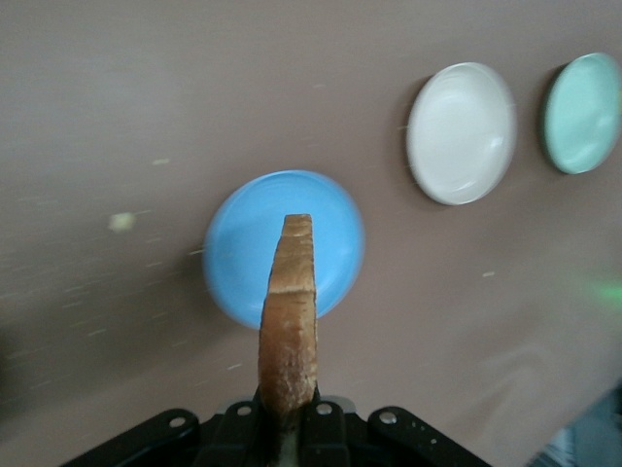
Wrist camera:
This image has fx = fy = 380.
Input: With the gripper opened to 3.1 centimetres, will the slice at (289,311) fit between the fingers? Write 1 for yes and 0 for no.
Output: 1
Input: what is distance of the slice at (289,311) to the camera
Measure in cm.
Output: Somewhere near 12.8 centimetres.
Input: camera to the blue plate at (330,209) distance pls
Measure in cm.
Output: 49.0 centimetres.
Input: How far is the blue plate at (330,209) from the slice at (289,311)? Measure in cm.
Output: I get 36.9 centimetres.
